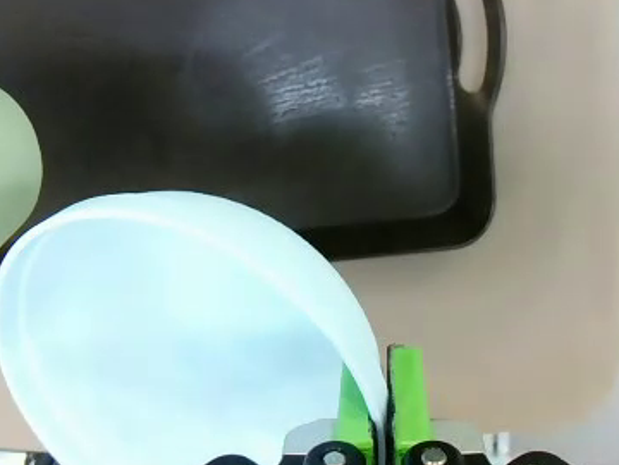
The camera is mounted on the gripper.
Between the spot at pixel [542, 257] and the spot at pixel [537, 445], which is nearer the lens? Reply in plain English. The spot at pixel [542, 257] is closer to the camera.
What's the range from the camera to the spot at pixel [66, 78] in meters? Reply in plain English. 0.42 m from the camera.
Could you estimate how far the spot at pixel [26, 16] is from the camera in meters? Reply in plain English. 0.42 m from the camera.
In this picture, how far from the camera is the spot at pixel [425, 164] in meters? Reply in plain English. The camera is 0.42 m from the spot at pixel [425, 164].
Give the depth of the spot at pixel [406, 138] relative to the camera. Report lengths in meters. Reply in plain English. About 0.42 m from the camera.
